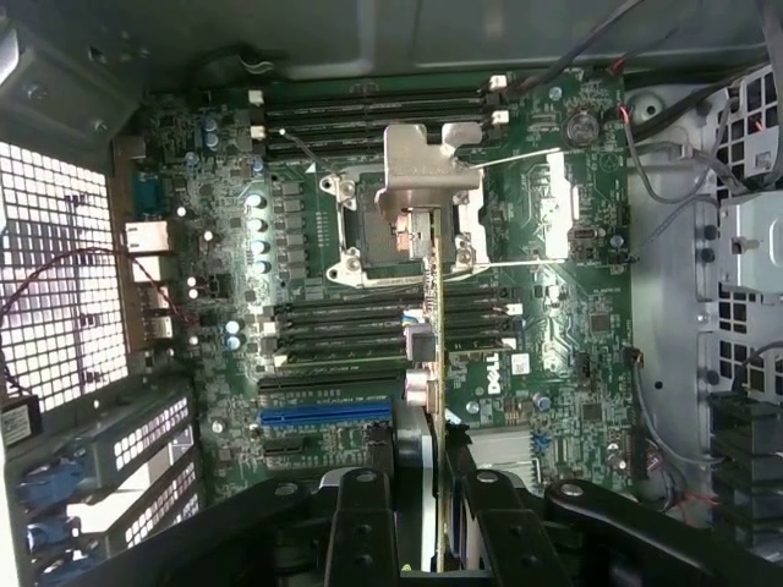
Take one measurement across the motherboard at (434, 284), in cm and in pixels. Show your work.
Actual size ≈ 30.5 cm
Edge pixels: (140, 295), (629, 278)
Size in pixels = sqrt((629 - 140)^2 + (295 - 278)^2) = 489 px
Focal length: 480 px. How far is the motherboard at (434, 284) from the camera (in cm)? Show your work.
Depth = focal length * actual size / size in pixels = 480 * 30.5 / 489 = 29.9 cm
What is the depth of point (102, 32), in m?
0.212
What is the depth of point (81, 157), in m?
0.240
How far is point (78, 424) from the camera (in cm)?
21.8
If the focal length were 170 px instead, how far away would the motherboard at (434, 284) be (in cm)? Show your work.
Depth = focal length * actual size / size in pixels = 170 * 30.5 / 489 = 10.6 cm
